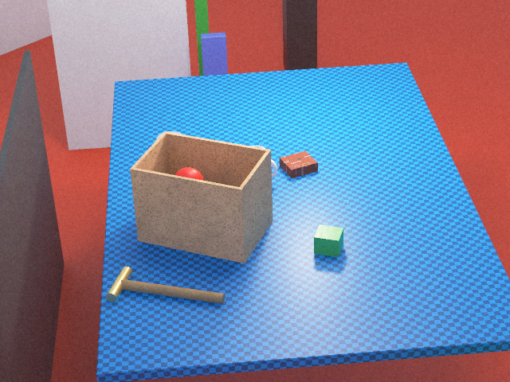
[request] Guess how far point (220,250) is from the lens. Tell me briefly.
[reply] Roughly 2.66 m from the viewpoint.
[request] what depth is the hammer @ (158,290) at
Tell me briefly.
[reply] Close to 2.54 m.
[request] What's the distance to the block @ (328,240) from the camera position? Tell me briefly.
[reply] 2.64 m, roughly.
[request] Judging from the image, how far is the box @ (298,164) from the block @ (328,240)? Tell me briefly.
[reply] About 0.41 m apart.
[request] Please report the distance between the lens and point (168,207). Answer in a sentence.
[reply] I'd say 2.65 m.
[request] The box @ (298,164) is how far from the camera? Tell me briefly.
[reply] 2.99 m.
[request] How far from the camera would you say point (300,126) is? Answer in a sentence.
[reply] I'd say 3.23 m.
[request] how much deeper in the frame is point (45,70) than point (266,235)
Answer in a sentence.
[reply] Depth difference is 2.58 m.
